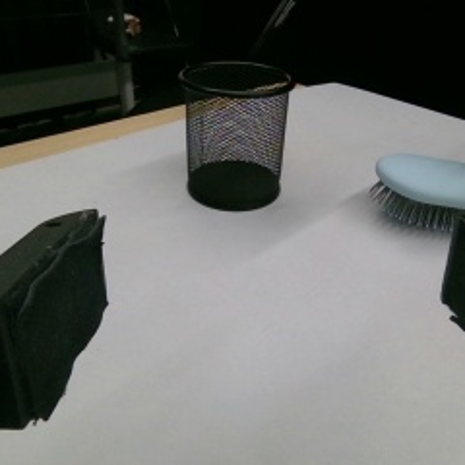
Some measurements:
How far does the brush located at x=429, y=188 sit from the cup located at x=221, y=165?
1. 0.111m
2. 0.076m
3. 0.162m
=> 3. 0.162m
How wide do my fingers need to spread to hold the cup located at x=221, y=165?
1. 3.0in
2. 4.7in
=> 1. 3.0in
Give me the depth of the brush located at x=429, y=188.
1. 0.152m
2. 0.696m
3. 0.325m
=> 3. 0.325m
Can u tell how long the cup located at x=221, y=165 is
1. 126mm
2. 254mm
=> 1. 126mm
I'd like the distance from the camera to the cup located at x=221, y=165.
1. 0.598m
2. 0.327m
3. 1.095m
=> 2. 0.327m
